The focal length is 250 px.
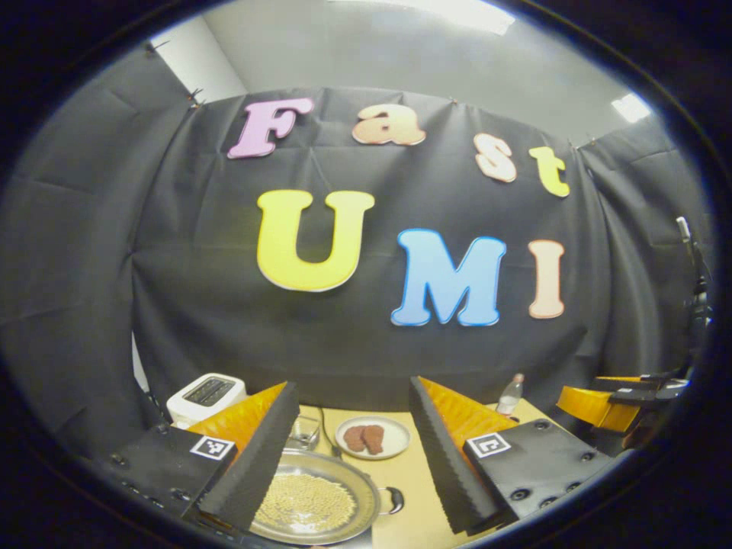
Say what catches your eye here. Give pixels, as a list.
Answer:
- small dark loop handle [395, 499]
- round metal pot [309, 503]

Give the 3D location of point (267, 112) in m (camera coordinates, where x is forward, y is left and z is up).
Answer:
(0.713, 0.379, 0.747)

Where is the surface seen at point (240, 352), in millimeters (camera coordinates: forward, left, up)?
(690, 410, -295)

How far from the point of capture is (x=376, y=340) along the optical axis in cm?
71.9

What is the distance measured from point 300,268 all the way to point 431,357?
520mm

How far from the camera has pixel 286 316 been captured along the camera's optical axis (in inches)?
27.64

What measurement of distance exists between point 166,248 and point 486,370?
1250 mm

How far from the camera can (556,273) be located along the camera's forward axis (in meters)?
0.742

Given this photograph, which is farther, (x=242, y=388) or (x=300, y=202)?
(x=300, y=202)

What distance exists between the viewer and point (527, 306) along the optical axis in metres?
0.736

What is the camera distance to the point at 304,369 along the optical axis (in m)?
0.707

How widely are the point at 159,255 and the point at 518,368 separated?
141.9cm

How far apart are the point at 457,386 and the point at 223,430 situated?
2.748 ft

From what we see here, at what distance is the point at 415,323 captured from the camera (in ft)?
2.388

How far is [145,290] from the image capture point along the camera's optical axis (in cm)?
64.2

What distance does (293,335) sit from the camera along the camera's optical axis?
0.704 meters

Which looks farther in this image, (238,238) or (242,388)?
(238,238)
